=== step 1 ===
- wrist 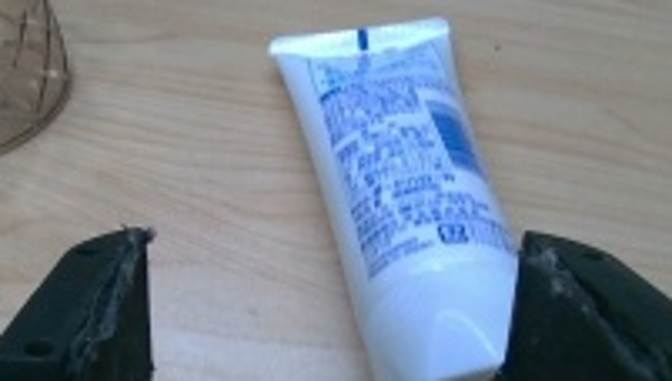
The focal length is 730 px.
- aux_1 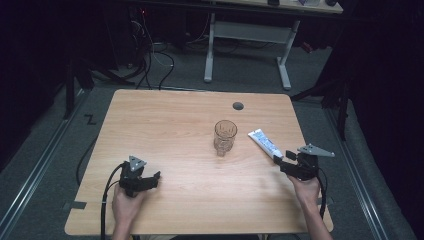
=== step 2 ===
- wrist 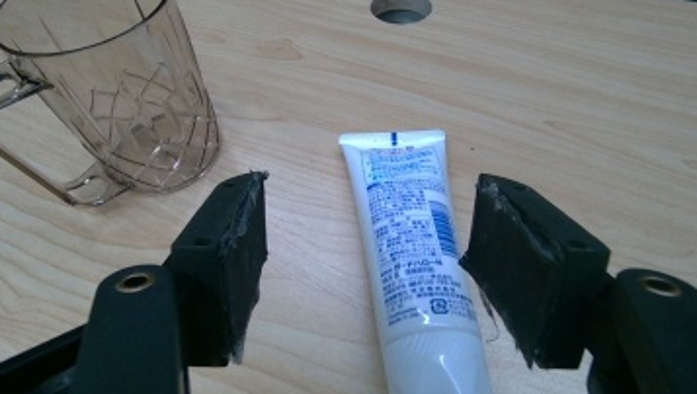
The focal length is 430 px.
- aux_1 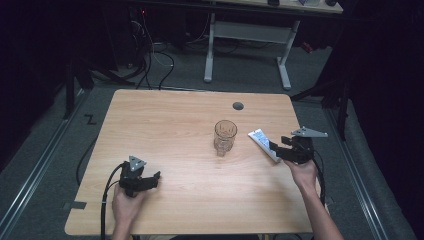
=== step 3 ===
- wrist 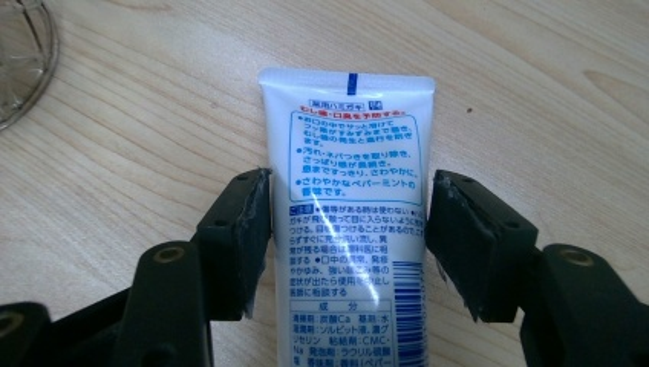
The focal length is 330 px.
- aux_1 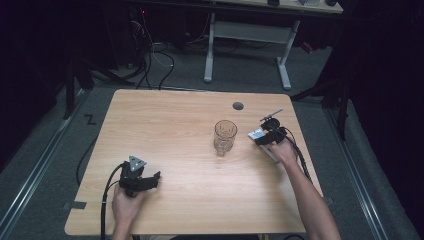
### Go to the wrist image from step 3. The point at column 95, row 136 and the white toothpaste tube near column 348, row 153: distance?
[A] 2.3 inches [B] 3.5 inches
[B] 3.5 inches

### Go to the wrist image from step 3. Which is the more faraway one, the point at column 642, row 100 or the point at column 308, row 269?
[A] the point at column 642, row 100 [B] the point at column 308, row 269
[A] the point at column 642, row 100

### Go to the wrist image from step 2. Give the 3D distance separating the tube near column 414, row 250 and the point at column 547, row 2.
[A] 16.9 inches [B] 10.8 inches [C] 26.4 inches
[B] 10.8 inches

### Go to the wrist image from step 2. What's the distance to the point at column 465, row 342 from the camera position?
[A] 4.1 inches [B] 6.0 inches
[B] 6.0 inches

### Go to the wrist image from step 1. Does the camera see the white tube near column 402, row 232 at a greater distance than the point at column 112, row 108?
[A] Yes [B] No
[B] No

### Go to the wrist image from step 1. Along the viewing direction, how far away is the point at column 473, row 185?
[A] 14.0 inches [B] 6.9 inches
[B] 6.9 inches

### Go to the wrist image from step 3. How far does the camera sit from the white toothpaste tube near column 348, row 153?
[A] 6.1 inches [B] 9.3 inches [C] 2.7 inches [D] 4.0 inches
[D] 4.0 inches

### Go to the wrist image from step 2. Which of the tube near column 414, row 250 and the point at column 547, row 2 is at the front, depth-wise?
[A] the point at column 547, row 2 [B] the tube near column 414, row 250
[B] the tube near column 414, row 250

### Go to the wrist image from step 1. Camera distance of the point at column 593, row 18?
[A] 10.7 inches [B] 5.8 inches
[A] 10.7 inches

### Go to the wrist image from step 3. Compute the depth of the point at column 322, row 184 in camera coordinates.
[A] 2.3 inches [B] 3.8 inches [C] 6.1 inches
[B] 3.8 inches

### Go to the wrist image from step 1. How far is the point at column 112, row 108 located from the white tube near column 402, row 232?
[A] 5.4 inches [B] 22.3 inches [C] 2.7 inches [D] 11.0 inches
[A] 5.4 inches

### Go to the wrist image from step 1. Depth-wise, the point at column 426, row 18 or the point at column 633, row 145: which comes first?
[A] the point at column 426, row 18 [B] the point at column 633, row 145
[B] the point at column 633, row 145

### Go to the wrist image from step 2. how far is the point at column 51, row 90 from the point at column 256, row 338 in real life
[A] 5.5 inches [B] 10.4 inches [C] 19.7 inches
[A] 5.5 inches

